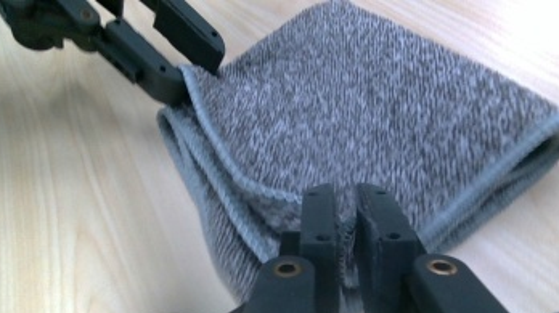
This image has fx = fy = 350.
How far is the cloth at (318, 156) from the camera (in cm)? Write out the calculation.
Actual size ≈ 13.9 cm
Edge pixels: (199, 211), (496, 74)
Size in pixels = sqrt((496 - 199)^2 + (211 - 74)^2) = 327 px
Depth = focal length * actual size / size in pixels = 350 * 13.9 / 327 = 14.9 cm
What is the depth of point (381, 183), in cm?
12.4
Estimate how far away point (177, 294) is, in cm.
14.4
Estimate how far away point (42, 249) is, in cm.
17.1
